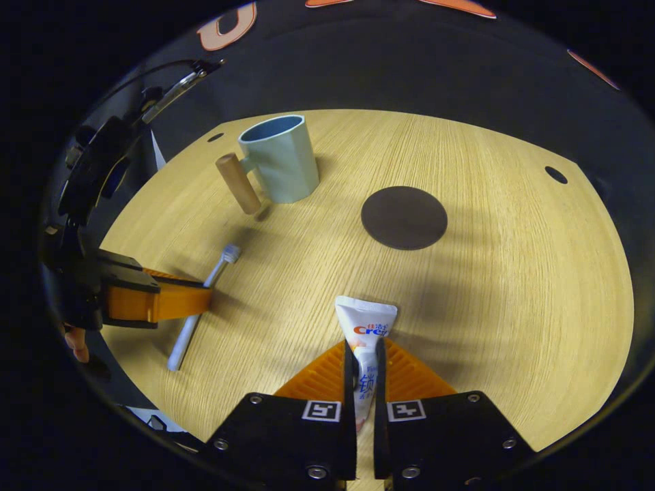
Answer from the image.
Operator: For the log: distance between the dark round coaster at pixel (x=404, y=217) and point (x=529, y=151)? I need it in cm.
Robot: About 34.7 cm.
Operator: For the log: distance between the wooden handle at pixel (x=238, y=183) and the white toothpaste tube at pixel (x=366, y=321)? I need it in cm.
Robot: About 16.2 cm.
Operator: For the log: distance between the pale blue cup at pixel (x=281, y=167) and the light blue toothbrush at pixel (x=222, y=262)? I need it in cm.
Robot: About 11.6 cm.
